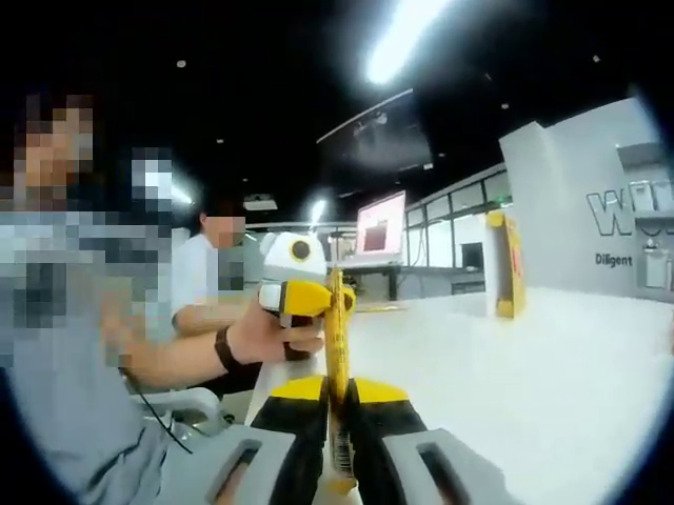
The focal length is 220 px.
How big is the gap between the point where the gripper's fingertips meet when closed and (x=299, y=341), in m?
0.148

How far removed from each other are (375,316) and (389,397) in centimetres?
42.7

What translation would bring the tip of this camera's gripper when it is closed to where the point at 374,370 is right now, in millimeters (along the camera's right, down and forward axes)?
(28, 57, 108)

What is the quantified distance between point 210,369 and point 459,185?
482.8 cm

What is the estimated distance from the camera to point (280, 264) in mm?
265

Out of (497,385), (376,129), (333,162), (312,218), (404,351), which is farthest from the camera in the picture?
(312,218)

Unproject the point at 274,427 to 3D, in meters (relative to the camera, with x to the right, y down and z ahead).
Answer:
(-0.023, 0.054, 0.060)

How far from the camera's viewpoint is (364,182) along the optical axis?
2.675ft

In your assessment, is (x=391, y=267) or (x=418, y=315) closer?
(x=418, y=315)

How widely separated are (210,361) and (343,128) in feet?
3.347

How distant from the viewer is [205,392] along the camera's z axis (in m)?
0.358

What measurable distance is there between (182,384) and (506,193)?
416.9cm

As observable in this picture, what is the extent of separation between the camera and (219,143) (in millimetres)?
2383

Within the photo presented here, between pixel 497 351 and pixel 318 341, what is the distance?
243 millimetres

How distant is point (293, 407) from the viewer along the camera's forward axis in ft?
0.250

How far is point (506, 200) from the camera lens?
107.79 inches

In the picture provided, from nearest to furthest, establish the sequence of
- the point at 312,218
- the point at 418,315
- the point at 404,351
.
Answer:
the point at 404,351 < the point at 418,315 < the point at 312,218

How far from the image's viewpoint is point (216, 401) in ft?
1.201

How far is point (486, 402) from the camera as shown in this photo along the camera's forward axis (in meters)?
0.135

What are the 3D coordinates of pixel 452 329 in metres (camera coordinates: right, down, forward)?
(0.204, 0.102, 0.355)

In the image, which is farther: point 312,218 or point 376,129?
point 312,218

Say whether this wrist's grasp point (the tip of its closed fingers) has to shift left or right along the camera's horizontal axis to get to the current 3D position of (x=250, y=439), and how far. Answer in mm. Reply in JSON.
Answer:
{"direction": "left", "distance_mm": 39}

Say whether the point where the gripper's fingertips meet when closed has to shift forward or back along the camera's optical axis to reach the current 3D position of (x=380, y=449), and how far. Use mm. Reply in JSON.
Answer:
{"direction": "back", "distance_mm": 76}

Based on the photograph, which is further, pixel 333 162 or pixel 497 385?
pixel 333 162

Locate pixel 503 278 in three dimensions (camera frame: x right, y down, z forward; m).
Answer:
(0.369, 0.010, 0.396)

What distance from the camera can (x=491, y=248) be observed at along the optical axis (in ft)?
1.349

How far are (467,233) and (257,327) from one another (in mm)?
4428
